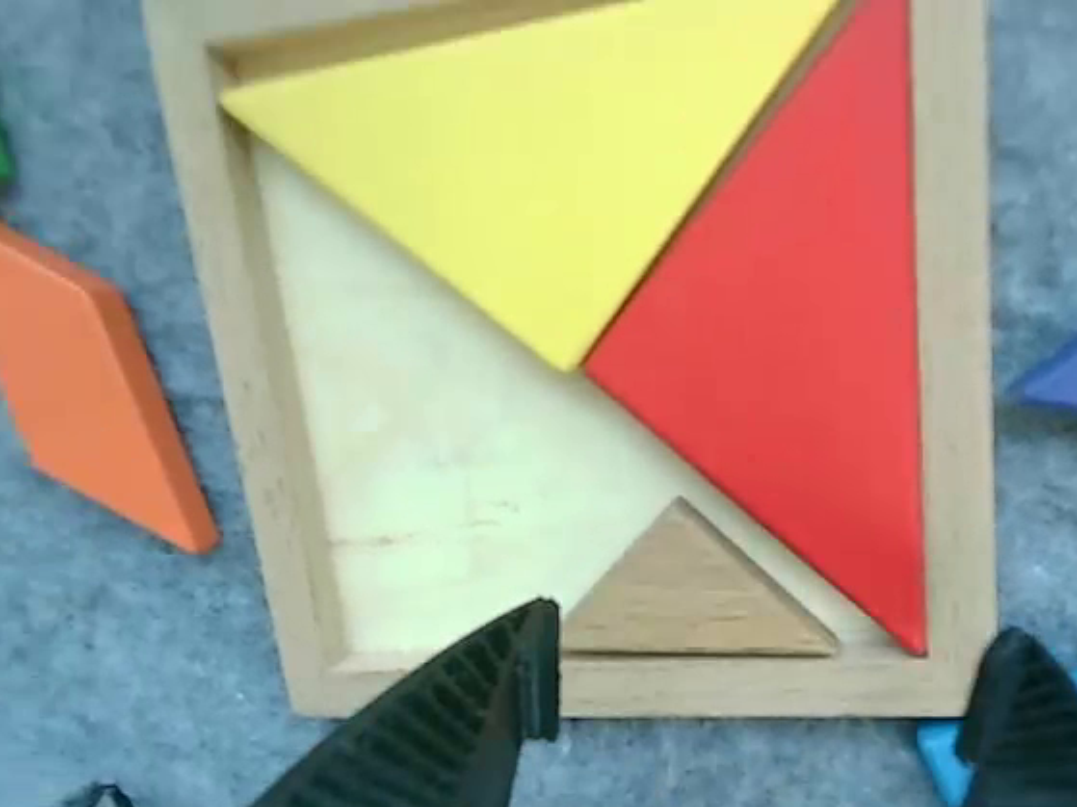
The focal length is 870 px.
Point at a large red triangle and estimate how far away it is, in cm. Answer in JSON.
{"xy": [806, 328], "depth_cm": 12.3}
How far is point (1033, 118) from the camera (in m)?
0.120
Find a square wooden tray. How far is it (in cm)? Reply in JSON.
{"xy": [259, 395], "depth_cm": 14.5}
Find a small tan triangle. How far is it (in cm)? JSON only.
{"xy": [694, 588], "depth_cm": 13.6}
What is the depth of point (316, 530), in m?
0.153
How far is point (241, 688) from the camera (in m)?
0.170
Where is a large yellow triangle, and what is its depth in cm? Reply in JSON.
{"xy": [546, 156], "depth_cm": 12.4}
